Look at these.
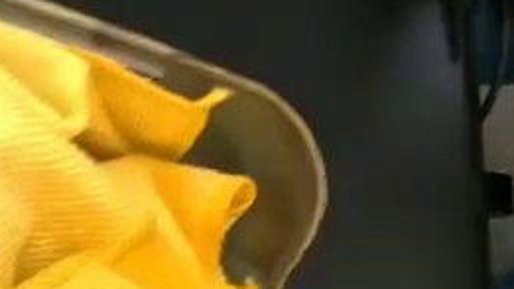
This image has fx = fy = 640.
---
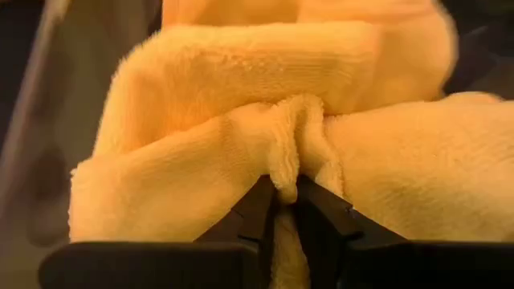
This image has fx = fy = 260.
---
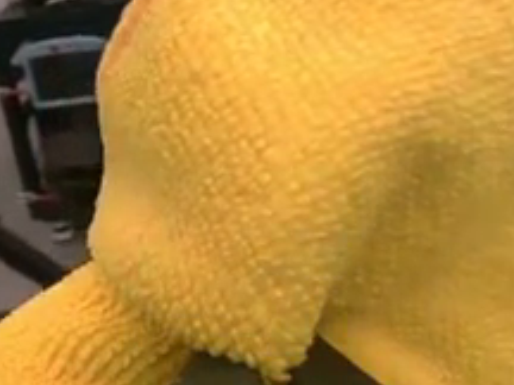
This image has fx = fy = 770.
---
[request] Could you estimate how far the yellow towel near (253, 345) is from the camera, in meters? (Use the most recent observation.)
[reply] Approximately 0.090 metres
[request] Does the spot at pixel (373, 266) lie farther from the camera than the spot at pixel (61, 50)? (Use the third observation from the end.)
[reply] Yes
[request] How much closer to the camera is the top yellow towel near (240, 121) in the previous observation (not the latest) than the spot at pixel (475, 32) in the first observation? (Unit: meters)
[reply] 0.287 metres
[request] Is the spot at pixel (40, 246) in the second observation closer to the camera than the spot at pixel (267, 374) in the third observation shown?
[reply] No
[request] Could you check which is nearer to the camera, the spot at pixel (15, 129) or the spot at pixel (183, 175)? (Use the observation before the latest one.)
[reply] The spot at pixel (183, 175)
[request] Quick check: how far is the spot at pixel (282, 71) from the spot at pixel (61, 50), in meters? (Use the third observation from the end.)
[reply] Approximately 0.156 metres
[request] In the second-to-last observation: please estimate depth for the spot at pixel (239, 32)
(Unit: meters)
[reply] Approximately 0.091 metres
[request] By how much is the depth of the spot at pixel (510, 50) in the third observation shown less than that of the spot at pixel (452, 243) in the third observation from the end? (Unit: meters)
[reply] 0.240 metres
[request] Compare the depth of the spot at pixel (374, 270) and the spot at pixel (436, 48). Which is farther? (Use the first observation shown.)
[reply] The spot at pixel (436, 48)
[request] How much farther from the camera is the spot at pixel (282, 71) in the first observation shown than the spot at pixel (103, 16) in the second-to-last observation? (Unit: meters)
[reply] 0.164 metres
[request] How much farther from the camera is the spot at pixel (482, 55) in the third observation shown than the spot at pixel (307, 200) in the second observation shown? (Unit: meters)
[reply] 0.021 metres
